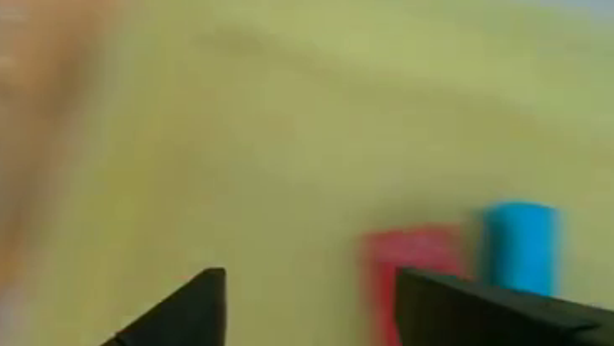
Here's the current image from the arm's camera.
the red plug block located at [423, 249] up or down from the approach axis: down
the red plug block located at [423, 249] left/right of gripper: right
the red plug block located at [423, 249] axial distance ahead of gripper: 3.6 inches
